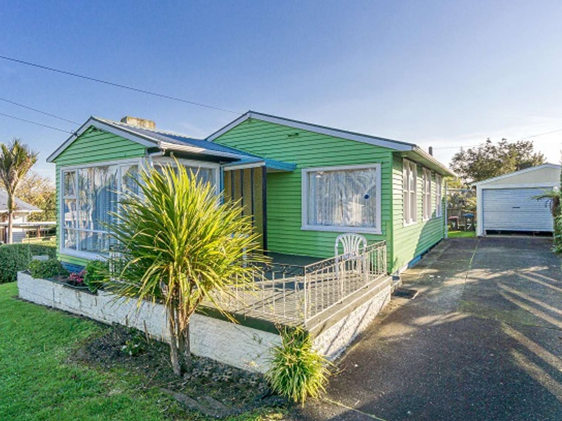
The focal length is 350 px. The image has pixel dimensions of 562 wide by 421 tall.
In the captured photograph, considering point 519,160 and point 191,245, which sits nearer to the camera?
point 191,245

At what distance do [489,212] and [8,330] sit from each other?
67.2 feet

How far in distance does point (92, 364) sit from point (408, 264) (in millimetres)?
8553

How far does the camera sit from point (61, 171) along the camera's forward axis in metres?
8.90

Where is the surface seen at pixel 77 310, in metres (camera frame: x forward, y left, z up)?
(7.03, 4.34, -2.12)

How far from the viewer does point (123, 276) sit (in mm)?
4160

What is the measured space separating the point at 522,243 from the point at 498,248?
2310 mm

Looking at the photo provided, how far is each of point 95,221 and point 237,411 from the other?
6.29m

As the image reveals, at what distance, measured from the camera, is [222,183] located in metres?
8.27

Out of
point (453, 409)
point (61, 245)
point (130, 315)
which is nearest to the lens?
point (453, 409)

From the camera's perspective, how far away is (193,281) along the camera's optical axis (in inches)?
171

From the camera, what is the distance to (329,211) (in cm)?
918

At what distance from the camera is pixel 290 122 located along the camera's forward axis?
9.43 m

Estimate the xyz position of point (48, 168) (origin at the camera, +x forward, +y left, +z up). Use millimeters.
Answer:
(38237, 27267, 4920)

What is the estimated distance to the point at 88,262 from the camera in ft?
26.6

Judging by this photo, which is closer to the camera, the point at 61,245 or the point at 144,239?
the point at 144,239

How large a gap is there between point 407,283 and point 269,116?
5.70 meters

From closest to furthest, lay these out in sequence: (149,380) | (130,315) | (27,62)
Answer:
(149,380)
(130,315)
(27,62)

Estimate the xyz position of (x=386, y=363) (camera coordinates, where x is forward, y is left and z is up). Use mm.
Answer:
(4704, -1366, -2005)

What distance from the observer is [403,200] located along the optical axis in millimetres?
9409

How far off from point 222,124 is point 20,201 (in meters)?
24.2

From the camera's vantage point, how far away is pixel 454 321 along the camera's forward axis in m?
6.13
